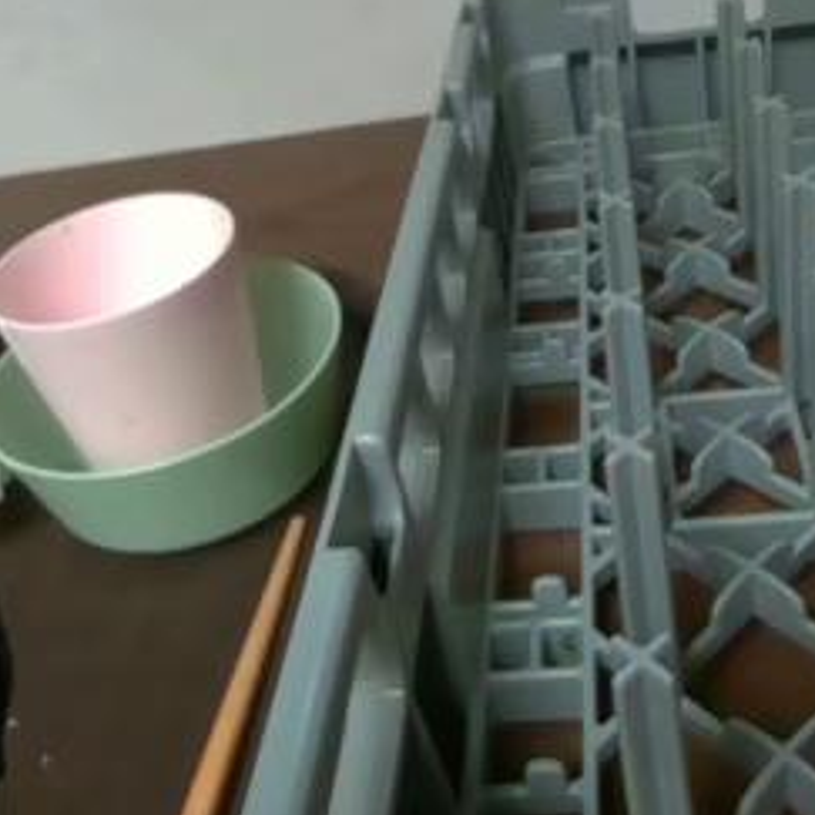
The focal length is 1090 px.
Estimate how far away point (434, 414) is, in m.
0.27
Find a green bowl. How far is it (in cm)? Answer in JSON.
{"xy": [182, 501], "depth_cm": 31.8}
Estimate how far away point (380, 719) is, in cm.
19.4
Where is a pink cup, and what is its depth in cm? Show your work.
Pixel: (102, 353)
Endpoints: (21, 359), (245, 303)
Size in the image = sqrt((245 - 21)**2 + (359 - 303)**2) = 231 px
Real size ~ 6.4 cm
Depth = focal length * real size / size in the image = 1090 * 6.4 / 231 = 30.2 cm
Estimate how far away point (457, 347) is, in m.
0.31
